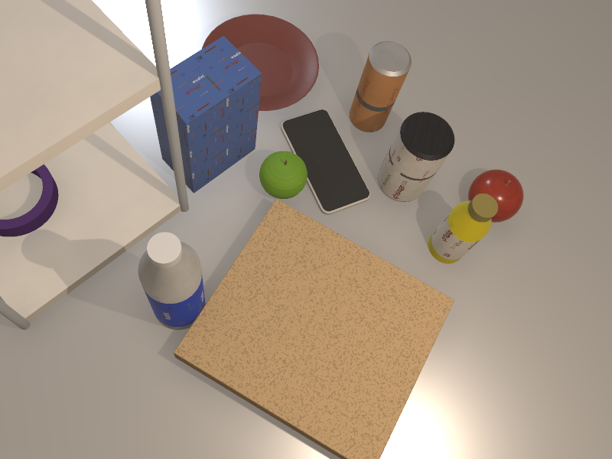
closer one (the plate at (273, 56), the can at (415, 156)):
the can
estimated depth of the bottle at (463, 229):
0.683 m
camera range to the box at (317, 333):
0.679 m
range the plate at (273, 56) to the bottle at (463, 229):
0.379 m
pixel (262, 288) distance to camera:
0.692 m
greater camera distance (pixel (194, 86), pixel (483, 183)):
pixel (483, 183)
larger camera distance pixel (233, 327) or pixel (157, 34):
pixel (233, 327)
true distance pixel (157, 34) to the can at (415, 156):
0.343 m
